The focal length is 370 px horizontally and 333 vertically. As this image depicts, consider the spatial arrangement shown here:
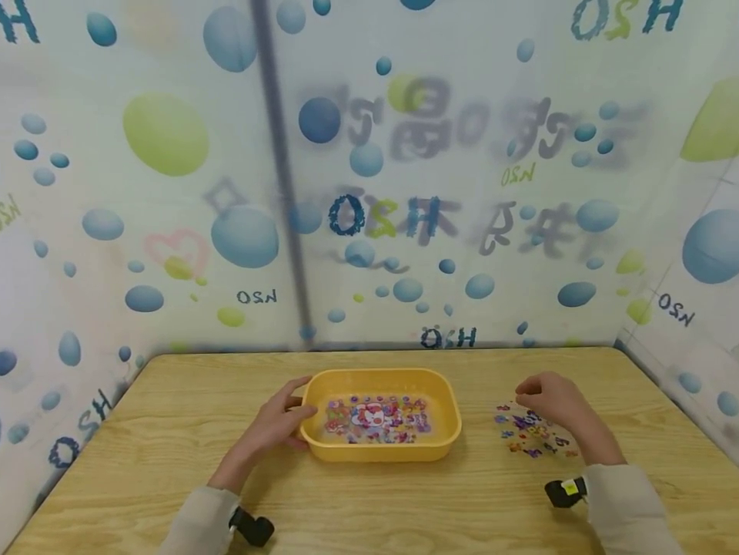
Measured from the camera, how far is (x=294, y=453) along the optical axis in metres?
0.565

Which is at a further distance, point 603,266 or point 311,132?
point 603,266

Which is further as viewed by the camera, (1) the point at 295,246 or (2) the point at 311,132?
(1) the point at 295,246

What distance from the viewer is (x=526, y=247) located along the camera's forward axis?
0.697 m

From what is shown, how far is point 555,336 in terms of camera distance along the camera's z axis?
30.61 inches

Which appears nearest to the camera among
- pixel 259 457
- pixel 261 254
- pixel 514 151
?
pixel 259 457

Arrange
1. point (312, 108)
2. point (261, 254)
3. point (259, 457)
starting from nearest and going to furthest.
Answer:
point (259, 457) → point (312, 108) → point (261, 254)

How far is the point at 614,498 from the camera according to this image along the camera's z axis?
0.409 meters

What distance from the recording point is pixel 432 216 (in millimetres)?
652

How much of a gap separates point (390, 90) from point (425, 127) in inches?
3.14

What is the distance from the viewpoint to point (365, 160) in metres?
0.610

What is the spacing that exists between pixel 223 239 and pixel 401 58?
0.425m

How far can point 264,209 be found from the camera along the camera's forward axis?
615 mm

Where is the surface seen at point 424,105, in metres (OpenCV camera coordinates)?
(0.083, -0.289, 0.559)

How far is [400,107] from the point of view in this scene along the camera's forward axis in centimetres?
56.2

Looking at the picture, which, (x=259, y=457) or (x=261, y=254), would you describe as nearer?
(x=259, y=457)

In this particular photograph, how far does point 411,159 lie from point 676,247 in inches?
19.31

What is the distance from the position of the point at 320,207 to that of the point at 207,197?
191 millimetres

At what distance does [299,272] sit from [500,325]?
428 millimetres

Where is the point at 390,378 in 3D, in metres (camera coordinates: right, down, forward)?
(0.038, 0.208, 0.680)

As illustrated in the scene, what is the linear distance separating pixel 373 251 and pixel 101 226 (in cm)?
47.0

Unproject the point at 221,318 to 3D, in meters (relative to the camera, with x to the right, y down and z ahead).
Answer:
(-0.300, 0.092, 0.728)

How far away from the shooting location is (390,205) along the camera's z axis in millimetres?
646
